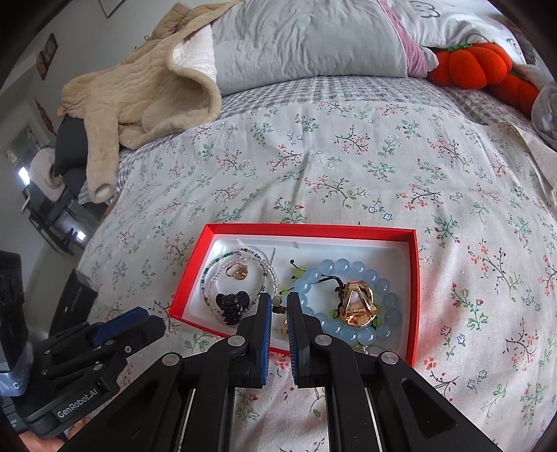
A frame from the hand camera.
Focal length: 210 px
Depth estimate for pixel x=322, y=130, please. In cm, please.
30.5 centimeters
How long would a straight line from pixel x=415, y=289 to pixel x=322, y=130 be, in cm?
28.7 centimeters
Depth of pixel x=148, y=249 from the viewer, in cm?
28.7 centimeters
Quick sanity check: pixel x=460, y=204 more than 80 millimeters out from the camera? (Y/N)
Y
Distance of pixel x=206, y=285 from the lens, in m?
0.175 meters
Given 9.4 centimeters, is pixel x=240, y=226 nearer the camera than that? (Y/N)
N
